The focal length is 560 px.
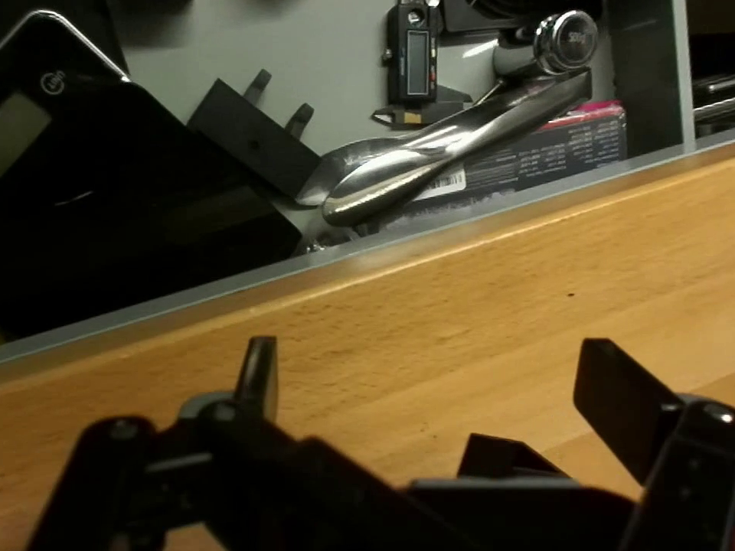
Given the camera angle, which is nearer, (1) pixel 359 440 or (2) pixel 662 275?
(1) pixel 359 440

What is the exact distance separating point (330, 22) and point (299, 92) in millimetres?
47

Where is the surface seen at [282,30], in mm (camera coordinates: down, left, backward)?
(-152, 53, -347)

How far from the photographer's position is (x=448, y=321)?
256mm

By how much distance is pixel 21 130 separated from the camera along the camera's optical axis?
0.278 m

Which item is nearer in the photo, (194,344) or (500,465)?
(194,344)

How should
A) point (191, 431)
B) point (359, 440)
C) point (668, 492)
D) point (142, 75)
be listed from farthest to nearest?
point (142, 75), point (359, 440), point (191, 431), point (668, 492)

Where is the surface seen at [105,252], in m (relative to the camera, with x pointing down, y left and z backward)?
(-0.013, 0.147, -0.305)

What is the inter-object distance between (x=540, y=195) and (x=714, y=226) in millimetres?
84

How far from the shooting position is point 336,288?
233 mm

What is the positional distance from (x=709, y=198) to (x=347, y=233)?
18.9cm

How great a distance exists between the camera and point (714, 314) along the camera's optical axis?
12.33 inches

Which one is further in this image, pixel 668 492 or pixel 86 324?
pixel 86 324

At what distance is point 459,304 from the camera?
0.256 m

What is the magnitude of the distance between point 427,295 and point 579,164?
214mm

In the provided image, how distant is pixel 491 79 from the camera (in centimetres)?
39.9

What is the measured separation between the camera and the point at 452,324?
257 millimetres

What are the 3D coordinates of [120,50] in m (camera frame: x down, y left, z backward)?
(-0.127, 0.139, -0.308)

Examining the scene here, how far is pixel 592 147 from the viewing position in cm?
40.5

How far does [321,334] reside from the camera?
0.235 m

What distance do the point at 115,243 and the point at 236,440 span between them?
0.784ft

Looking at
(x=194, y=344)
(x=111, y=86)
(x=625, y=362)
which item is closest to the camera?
(x=625, y=362)

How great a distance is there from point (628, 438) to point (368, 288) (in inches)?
4.77
